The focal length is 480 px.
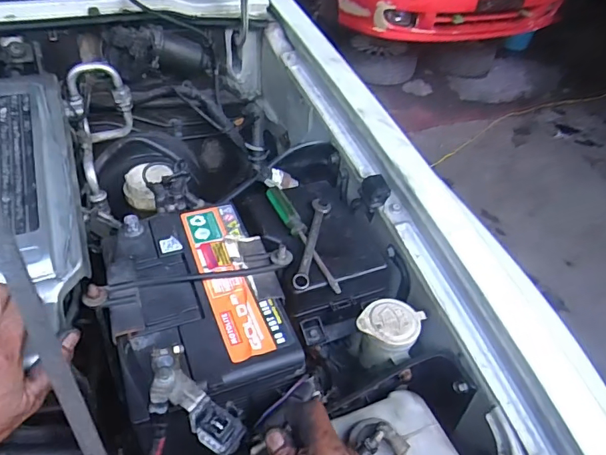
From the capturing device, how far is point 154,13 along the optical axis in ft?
2.465

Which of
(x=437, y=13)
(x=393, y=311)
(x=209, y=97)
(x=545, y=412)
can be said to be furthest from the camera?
(x=437, y=13)

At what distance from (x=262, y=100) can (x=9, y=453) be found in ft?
2.244

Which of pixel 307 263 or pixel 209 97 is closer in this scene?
pixel 307 263

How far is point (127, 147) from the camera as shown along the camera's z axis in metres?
0.786

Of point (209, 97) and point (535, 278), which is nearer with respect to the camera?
point (209, 97)

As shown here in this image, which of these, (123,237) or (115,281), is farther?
(123,237)

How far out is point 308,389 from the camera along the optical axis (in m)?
0.467

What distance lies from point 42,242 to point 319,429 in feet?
1.034

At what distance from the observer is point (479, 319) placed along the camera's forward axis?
0.493 m

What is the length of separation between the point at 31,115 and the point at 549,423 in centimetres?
65.9

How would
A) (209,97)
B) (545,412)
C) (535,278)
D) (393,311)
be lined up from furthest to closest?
(535,278) > (209,97) > (393,311) > (545,412)

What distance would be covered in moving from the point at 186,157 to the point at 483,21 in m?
2.284

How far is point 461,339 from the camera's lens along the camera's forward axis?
48.5 centimetres

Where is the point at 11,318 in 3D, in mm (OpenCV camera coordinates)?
(-233, 73, 382)

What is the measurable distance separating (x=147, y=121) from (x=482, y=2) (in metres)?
2.255

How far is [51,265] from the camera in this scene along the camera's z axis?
44.9 centimetres

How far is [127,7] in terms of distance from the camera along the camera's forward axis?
74.6 centimetres

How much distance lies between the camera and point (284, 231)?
578 mm

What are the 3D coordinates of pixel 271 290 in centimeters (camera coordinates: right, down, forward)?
(-3.5, 6.9, 52.4)

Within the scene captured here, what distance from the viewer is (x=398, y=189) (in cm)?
59.6

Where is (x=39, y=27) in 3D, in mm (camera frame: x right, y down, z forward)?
(-381, -289, 702)

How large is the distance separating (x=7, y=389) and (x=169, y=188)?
1.179 feet
